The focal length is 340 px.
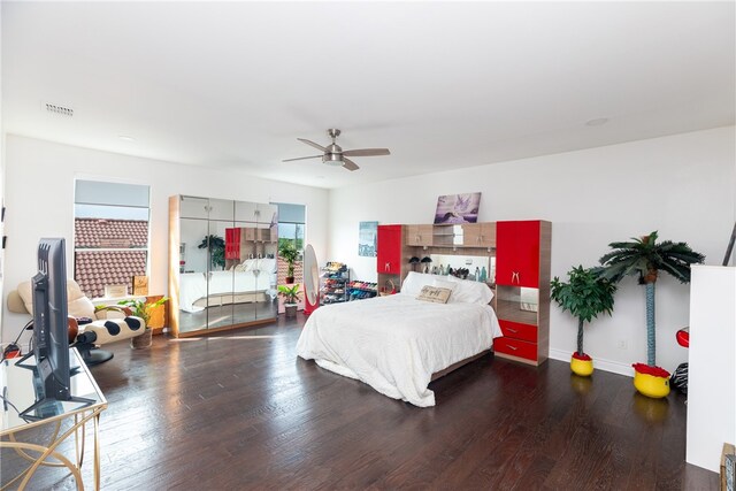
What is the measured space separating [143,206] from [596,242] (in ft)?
21.6

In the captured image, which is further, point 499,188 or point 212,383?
point 499,188

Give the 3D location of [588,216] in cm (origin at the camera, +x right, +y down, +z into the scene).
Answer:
(284, -37, 438)

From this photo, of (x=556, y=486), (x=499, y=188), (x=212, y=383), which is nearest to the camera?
(x=556, y=486)

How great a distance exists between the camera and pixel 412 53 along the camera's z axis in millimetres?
2271

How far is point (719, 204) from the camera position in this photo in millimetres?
3541

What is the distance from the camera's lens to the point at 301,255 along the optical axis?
7438mm

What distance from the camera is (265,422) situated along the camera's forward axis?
2.85 metres

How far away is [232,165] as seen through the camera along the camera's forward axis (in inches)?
221

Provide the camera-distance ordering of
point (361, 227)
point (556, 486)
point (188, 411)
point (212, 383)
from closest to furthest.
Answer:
point (556, 486) → point (188, 411) → point (212, 383) → point (361, 227)

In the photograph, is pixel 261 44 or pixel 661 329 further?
pixel 661 329

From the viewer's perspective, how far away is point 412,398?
3.22 metres

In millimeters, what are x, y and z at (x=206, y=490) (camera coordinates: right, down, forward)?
(-984, 1492, 2070)

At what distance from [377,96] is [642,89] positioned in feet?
6.96

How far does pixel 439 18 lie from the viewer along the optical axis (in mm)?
1922

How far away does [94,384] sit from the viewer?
1761 millimetres

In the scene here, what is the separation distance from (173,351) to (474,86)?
15.9ft

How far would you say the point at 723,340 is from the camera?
7.79ft

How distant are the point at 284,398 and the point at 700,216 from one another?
4.73 m

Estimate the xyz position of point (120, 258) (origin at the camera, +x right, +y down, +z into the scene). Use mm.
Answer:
(-3774, 193, 5176)

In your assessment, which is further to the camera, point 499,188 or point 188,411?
point 499,188

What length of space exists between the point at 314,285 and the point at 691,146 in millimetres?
5779

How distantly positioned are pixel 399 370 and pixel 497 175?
11.2ft
